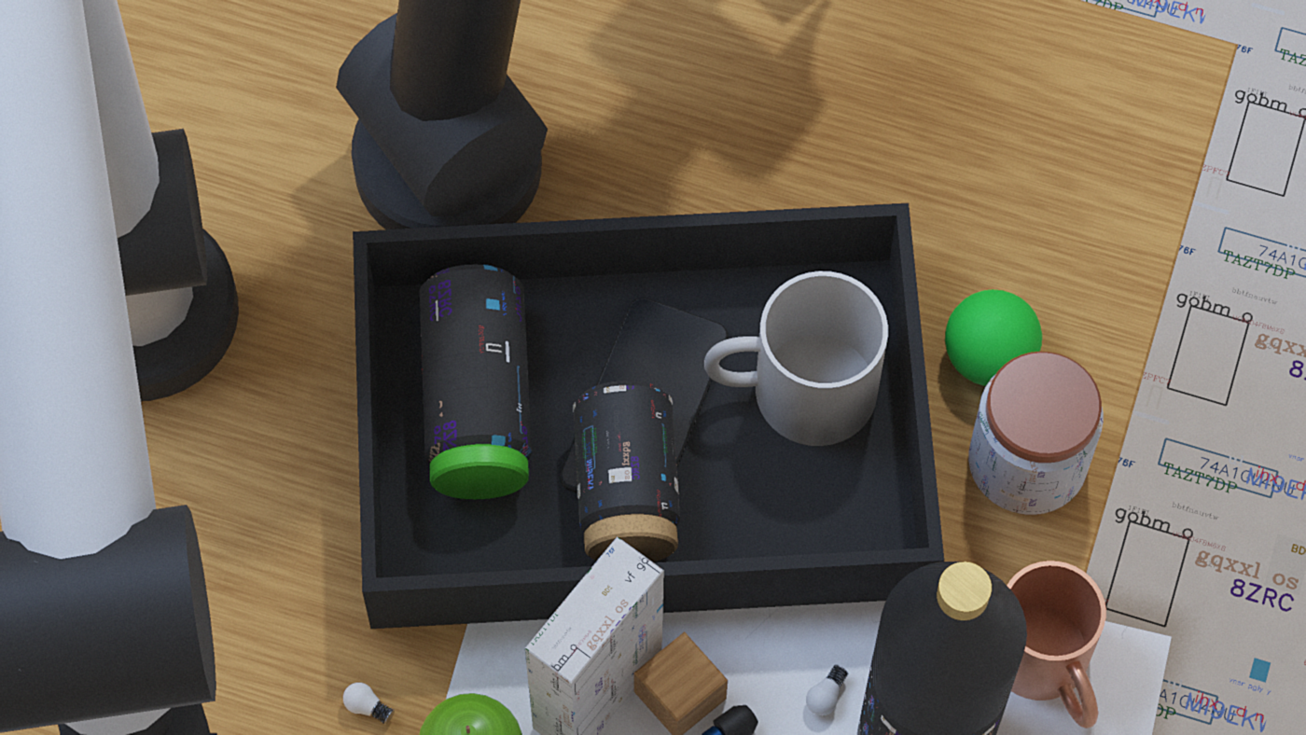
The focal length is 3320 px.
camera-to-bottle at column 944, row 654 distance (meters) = 1.94
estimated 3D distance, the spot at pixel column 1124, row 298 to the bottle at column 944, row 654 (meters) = 0.47
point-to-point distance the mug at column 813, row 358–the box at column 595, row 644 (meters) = 0.34
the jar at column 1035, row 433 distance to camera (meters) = 2.17
